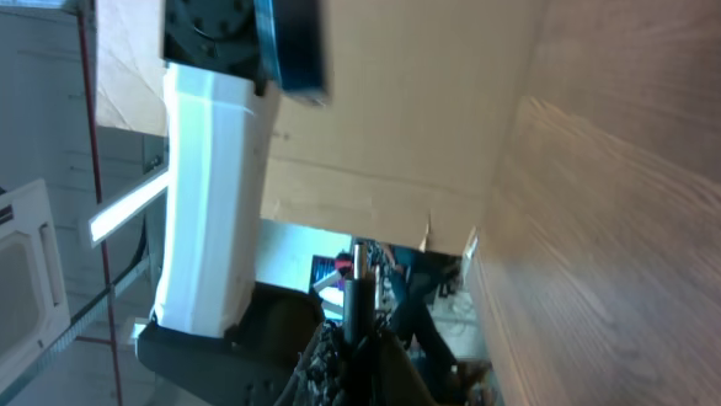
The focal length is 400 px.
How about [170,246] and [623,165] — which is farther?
[623,165]

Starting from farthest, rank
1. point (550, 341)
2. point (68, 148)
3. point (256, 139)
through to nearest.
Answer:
point (68, 148)
point (550, 341)
point (256, 139)

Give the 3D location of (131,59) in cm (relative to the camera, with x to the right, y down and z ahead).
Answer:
(-45.5, -28.5, 79.0)

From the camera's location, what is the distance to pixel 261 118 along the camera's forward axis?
0.794 feet

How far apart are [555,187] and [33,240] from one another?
8.865 ft

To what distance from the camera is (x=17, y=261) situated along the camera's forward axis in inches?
85.03

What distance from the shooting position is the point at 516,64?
745mm

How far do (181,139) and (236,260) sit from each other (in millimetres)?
87

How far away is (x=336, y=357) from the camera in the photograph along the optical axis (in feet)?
0.24

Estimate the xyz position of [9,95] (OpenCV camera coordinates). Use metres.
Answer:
(-2.481, -0.762, 2.834)

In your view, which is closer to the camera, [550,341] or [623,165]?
[623,165]

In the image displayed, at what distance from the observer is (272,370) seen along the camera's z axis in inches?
10.78

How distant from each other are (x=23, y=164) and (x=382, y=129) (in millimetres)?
3381

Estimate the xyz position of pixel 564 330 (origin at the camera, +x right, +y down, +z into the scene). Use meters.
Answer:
(0.241, 0.151, 0.467)

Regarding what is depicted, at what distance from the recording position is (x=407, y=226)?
2.930ft

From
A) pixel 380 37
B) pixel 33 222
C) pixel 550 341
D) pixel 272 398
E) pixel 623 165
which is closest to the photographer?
pixel 272 398

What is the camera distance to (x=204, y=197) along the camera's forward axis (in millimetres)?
250

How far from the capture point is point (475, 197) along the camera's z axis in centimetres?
85.1

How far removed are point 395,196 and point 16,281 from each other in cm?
236.8

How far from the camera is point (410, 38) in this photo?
2.437 feet

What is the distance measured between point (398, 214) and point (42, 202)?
232.4 cm

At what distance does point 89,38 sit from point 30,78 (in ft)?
1.66

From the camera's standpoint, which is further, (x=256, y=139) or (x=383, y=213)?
(x=383, y=213)
